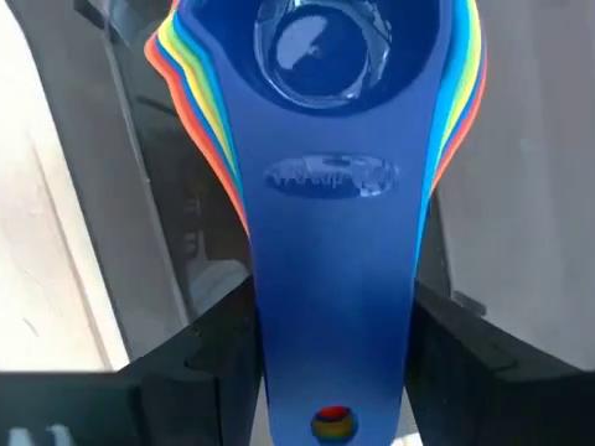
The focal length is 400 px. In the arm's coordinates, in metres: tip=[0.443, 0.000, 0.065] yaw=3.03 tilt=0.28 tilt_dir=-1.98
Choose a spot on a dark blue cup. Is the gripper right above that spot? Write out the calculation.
Dark blue cup: at (319, 50)
Where the gripper would land: (326, 294)
Offset right in the picture ≈ -0.008 m
Offset up in the picture ≈ 0.052 m
Picture right, in the arm's axes = (cos(yaw), sin(yaw)) = (cos(3.03), sin(3.03)) = (-0.994, 0.111)
Picture up, in the arm's axes = (-sin(yaw), cos(yaw)) = (-0.111, -0.994)
Move = offset right × picture right + offset up × picture up = -0.008 × (-0.994, 0.111) + 0.052 × (-0.111, -0.994) = (0.002, -0.053) m
Goal = tip + move = (0.443, 0.000) + (0.002, -0.053) = (0.445, -0.053) m
Length of the move = √(0.002² + (-0.053)²) = 0.053 m
Lined up (within 0.02 m)? 0.053 ≥ 0.02, so no
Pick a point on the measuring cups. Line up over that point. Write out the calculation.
Measuring cups: at (312, 74)
Where the gripper would land: (326, 294)
Offset right in the picture ≈ -0.009 m
Offset up in the picture ≈ 0.048 m
Picture right, in the arm's axes = (cos(yaw), sin(yaw)) = (cos(3.03), sin(3.03)) = (-0.994, 0.111)
Picture up, in the arm's axes = (-sin(yaw), cos(yaw)) = (-0.111, -0.994)
Move = offset right × picture right + offset up × picture up = -0.009 × (-0.994, 0.111) + 0.048 × (-0.111, -0.994) = (0.004, -0.049) m
Goal = tip + move = (0.443, 0.000) + (0.004, -0.049) = (0.447, -0.049) m
Length of the move = √(0.004² + (-0.049)²) = 0.049 m
Lined up before the move (within 0.02 m)? 0.049 ≥ 0.02, so no
